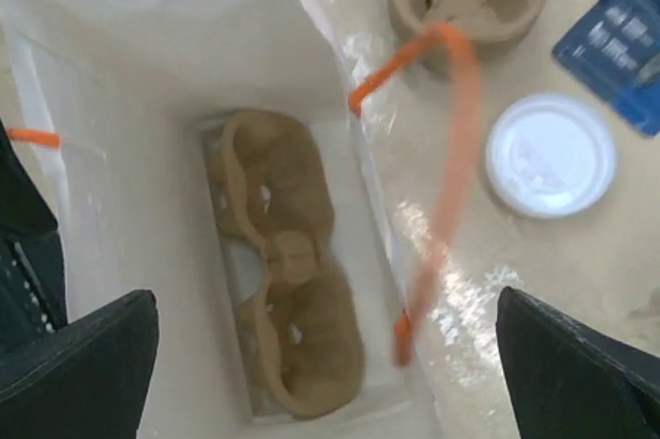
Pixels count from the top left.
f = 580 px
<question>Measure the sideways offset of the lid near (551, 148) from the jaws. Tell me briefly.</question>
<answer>That's 165 millimetres to the right.</answer>
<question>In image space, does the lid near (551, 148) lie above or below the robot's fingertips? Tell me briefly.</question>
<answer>In the image, the lid near (551, 148) is above the robot's fingertips.</answer>
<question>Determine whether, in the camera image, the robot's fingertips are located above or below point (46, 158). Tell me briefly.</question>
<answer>In the camera image, the robot's fingertips are below point (46, 158).</answer>
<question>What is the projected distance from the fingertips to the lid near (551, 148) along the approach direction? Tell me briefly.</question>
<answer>About 244 millimetres along the axis.</answer>
